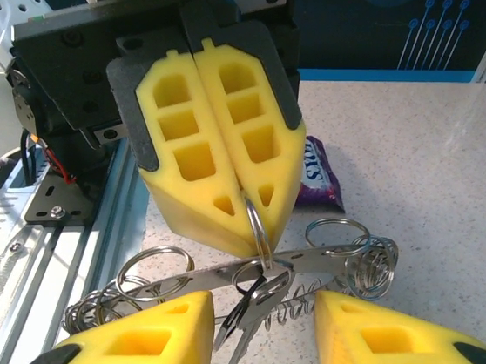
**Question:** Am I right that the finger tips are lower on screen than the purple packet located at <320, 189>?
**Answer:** Yes.

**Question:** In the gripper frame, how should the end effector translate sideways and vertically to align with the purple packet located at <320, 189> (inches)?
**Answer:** Right: 2.7 in, then down: 4.3 in.

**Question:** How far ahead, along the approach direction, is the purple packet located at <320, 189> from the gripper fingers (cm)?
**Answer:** 28.2 cm.

